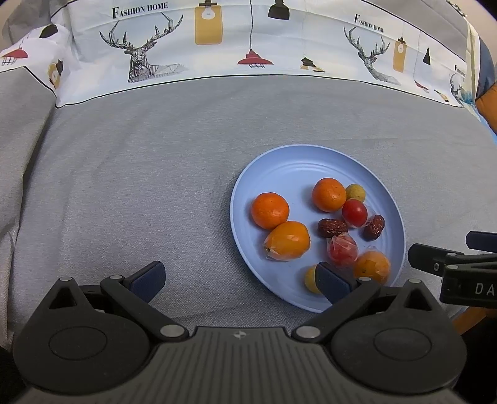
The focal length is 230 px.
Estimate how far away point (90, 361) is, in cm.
4.0
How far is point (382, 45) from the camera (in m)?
0.48
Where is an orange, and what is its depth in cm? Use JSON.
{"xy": [270, 211], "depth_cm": 21.6}
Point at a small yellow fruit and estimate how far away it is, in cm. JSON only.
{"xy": [354, 191], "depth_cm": 24.6}
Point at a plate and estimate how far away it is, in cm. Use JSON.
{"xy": [290, 170], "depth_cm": 27.2}
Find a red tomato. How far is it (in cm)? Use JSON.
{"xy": [354, 212], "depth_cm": 22.3}
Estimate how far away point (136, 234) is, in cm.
21.8
